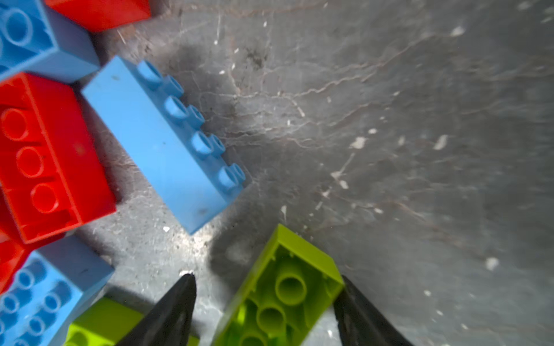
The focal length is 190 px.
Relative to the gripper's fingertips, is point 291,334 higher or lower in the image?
Lower.

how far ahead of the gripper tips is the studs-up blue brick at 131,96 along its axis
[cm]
~1.2 cm.

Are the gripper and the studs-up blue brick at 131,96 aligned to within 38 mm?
No.

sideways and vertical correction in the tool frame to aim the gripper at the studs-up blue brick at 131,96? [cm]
Left by 4.6 cm and up by 7.9 cm.

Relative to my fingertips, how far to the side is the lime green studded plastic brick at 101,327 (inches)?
Left by 3.3 in.

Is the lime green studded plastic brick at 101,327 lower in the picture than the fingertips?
Yes.

